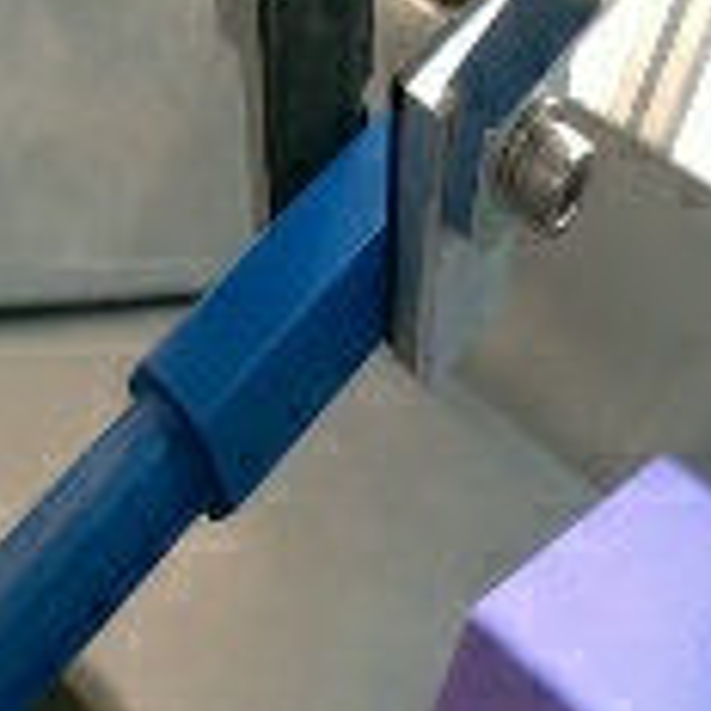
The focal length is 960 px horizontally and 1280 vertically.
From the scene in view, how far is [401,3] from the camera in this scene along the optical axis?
65.3 cm

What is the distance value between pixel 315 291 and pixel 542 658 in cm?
18.4

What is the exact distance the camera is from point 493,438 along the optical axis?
1.878 feet

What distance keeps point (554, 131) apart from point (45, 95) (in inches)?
15.89

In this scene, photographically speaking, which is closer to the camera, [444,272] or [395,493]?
[444,272]

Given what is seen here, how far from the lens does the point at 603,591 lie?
33.6 centimetres

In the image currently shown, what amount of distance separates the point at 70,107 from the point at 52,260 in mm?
68

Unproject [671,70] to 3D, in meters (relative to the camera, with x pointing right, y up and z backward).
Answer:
(0.268, 0.180, -0.836)

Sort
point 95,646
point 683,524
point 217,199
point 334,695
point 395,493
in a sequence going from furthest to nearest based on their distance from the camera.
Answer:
point 217,199
point 395,493
point 683,524
point 334,695
point 95,646

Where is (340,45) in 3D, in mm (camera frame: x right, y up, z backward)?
(-2, 32, -136)

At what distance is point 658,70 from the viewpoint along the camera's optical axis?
83.6 cm

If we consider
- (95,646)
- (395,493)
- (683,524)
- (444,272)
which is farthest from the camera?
(395,493)

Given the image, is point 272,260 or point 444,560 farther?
point 444,560

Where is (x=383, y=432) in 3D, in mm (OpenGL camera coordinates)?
(14, -31, -510)

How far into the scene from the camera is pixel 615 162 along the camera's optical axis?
1.916 ft

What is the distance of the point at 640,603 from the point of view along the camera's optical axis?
34.2 centimetres

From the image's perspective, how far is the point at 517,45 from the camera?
11.1 centimetres

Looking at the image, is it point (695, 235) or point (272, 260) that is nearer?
point (272, 260)

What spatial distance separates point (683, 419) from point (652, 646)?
252 mm

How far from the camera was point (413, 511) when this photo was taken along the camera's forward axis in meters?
0.46

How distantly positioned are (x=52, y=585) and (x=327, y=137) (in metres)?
0.06

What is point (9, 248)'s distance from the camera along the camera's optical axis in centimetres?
42.9

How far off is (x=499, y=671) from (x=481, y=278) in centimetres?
17.3
